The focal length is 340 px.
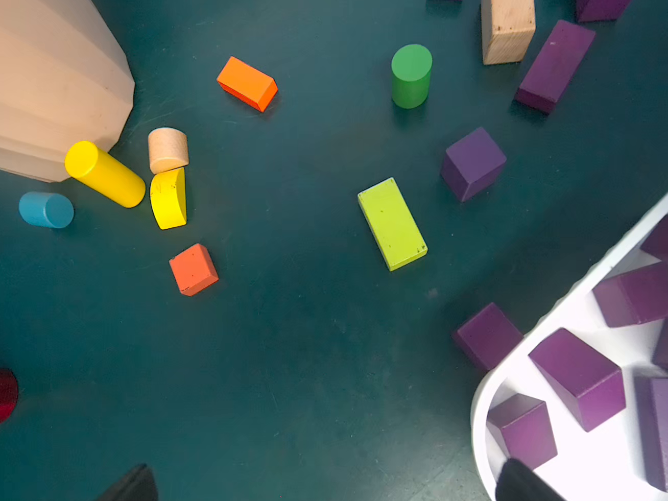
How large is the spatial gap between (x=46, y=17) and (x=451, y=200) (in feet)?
1.008

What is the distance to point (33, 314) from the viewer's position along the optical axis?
305 mm

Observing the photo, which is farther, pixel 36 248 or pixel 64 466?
pixel 36 248

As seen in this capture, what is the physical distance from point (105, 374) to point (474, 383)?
0.967 ft

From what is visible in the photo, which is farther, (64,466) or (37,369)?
(37,369)

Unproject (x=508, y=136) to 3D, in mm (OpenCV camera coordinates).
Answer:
(133, -80, 273)

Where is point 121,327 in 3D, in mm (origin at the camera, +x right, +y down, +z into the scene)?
(-184, 63, 288)

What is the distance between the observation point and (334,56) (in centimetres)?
31.6

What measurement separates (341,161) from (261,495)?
0.248m

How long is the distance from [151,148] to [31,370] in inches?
8.40

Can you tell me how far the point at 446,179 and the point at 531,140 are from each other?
0.069 m

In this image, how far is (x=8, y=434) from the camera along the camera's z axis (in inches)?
11.09

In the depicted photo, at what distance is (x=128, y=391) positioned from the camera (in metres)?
0.273

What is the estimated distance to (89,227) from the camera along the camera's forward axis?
316 mm

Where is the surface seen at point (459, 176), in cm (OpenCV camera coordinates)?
(8.7, -4.7, 24.5)

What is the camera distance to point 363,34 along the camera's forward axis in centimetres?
31.6

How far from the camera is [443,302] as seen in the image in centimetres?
25.1

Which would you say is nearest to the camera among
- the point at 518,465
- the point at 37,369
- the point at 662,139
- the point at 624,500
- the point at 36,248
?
the point at 518,465

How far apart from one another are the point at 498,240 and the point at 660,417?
0.133m

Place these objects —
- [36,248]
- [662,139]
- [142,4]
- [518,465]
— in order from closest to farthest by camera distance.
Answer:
[518,465] < [662,139] < [36,248] < [142,4]

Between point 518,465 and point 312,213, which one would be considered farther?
point 312,213

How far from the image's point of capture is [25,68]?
0.769ft

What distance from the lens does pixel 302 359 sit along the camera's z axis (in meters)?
0.257
